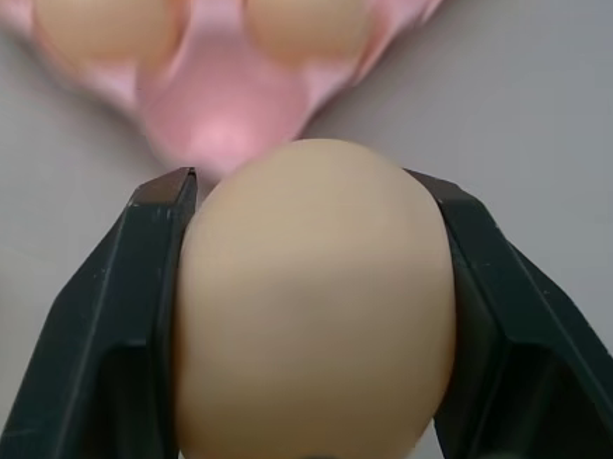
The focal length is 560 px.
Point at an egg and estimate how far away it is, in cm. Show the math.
Location: (314, 324)
Edges: (177, 308), (453, 308)
Apparent span = 453 - 177 = 276 px
Actual span ~ 3.4 cm
Depth = focal length * actual span / apparent span = 560 * 3.4 / 276 = 6.9 cm
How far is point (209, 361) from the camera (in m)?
0.064
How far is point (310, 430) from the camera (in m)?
0.064
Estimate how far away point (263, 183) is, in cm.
7.4
